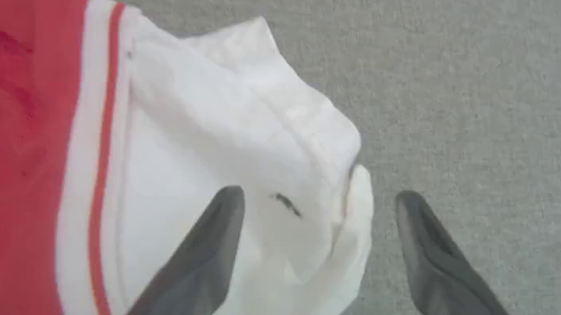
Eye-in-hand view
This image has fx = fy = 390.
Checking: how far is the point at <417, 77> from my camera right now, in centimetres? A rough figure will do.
16
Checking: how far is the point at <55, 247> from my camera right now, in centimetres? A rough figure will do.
12
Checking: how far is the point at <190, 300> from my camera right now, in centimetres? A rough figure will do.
7
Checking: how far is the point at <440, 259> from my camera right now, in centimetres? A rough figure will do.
8
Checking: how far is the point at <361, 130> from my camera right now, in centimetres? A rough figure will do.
15
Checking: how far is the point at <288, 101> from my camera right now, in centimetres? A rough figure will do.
13
